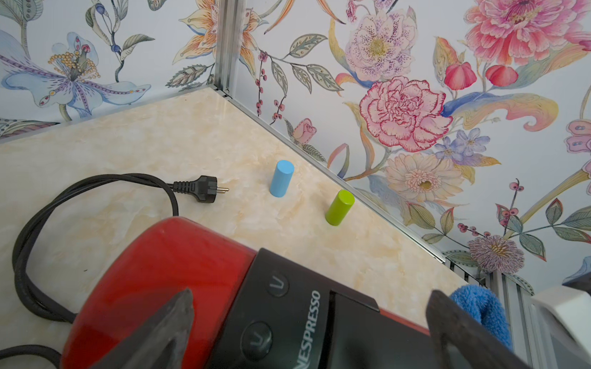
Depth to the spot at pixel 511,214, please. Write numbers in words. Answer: forty centimetres
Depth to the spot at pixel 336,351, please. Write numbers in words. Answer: eleven centimetres
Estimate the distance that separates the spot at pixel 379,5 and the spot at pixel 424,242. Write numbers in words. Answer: forty-four centimetres
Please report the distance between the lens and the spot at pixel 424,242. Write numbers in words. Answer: fifty-two centimetres
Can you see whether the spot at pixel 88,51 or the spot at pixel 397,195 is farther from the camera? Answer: the spot at pixel 397,195
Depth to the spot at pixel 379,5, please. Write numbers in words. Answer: thirty-seven centimetres
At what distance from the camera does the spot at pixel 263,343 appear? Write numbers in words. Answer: ten centimetres
